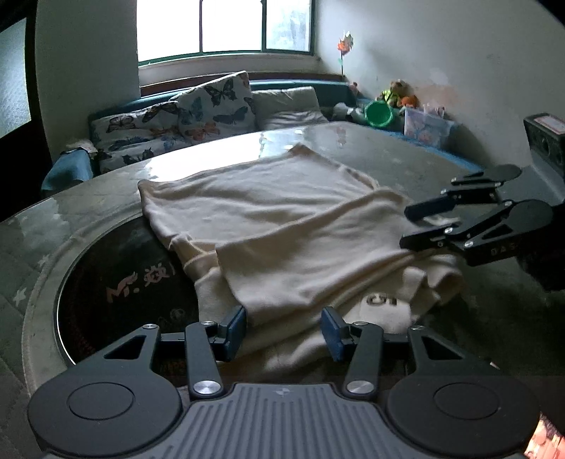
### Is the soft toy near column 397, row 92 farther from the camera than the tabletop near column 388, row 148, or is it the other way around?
the soft toy

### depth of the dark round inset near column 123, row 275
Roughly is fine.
21 centimeters

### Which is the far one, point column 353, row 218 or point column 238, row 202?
point column 238, row 202

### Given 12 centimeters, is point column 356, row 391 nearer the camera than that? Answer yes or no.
yes

